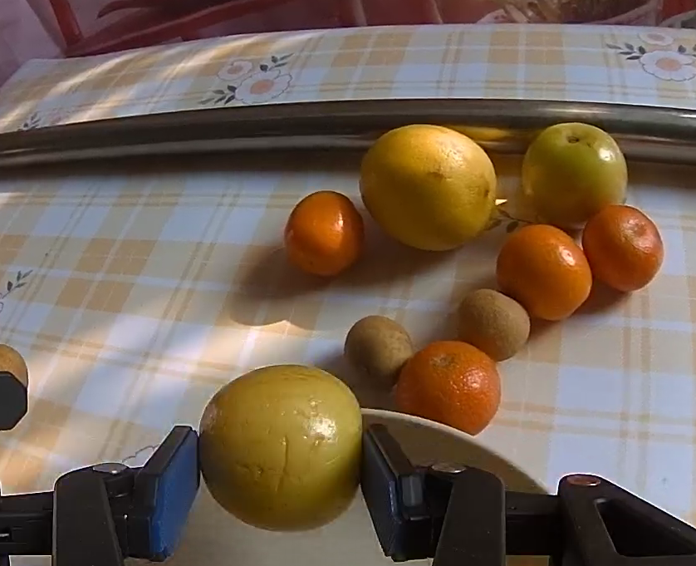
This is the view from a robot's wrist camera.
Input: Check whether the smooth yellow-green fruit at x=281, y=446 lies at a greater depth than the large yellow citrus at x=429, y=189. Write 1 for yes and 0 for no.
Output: 0
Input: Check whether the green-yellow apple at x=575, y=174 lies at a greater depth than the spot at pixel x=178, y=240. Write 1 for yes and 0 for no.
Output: 0
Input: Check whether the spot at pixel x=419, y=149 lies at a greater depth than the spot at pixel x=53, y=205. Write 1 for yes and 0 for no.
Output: 0
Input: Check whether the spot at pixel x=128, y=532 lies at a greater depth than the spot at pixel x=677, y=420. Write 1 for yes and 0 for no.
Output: 0
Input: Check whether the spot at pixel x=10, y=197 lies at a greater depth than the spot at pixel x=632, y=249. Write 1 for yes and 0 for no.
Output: 1
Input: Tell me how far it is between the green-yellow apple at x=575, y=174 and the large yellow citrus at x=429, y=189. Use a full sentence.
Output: The direct distance between the green-yellow apple at x=575, y=174 and the large yellow citrus at x=429, y=189 works out to 6.4 cm.
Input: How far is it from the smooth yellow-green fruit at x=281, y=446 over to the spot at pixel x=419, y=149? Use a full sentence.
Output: Measured point to point, the smooth yellow-green fruit at x=281, y=446 and the spot at pixel x=419, y=149 are 15.9 cm apart.
